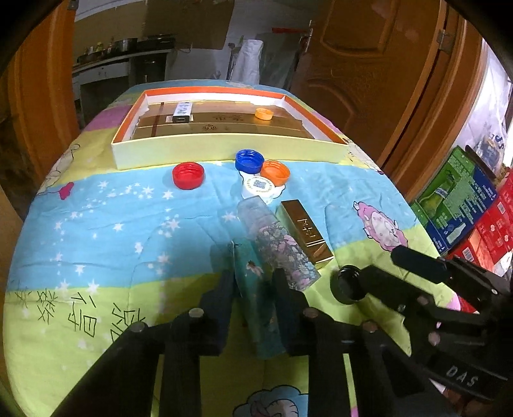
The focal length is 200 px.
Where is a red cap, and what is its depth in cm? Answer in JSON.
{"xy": [188, 175], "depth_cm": 17.2}
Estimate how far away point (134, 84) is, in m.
1.14
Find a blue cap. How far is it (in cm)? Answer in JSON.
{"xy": [249, 160], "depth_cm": 20.2}
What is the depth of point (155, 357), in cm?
6.0
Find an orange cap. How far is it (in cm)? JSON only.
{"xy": [275, 172], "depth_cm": 19.9}
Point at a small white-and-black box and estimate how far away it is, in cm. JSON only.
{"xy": [183, 112], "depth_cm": 23.7}
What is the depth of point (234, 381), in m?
0.09
